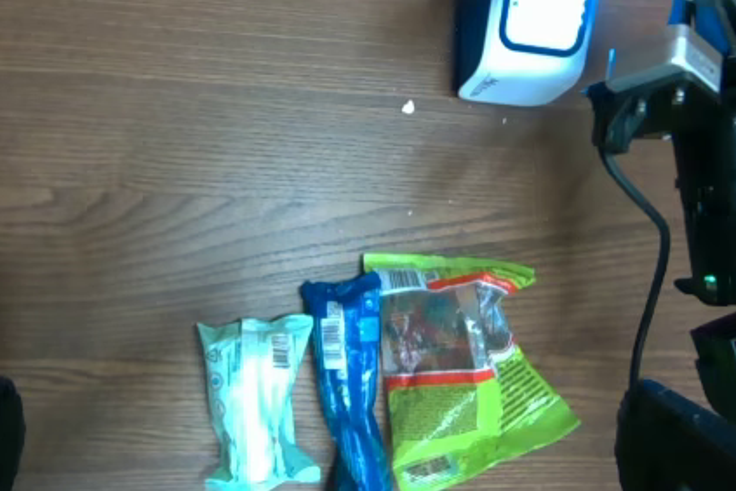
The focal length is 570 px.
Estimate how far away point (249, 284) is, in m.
0.437
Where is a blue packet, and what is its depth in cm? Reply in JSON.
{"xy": [341, 303], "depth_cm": 42.4}
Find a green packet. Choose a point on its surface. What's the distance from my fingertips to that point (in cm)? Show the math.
Where the fingertips would meet: at (306, 411), depth ~ 9.5 cm
Green packet: at (477, 410), depth ~ 41.9 cm
Forward = object depth - fingertip depth = 41.9 - 9.5 = 32.4 cm
Right of the fingertips ~ 12.4 cm
Down from the fingertips ~ 11.4 cm
Distance = sqrt(forward**2 + right**2 + down**2) = sqrt(32.4**2 + 12.4**2 + 11.4**2) = 36.5 cm
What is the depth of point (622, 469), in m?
0.089
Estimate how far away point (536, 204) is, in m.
0.494
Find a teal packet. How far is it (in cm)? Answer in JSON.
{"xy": [253, 349], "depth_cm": 39.7}
